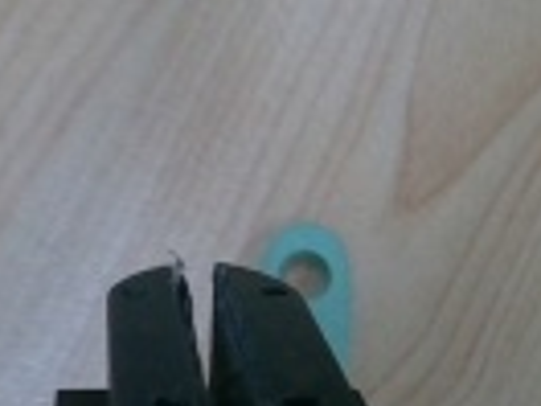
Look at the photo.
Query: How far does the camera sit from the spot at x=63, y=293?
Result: 14.3 cm.
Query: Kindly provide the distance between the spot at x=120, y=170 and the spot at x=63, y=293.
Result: 2.3 cm.
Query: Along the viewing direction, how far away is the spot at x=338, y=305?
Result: 14.5 cm.
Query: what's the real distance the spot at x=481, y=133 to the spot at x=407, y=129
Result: 1.2 cm.
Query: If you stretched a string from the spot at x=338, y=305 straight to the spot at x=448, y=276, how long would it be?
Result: 1.8 cm.
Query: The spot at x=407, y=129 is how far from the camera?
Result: 15.4 cm.
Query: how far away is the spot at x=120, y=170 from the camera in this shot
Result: 14.9 cm.
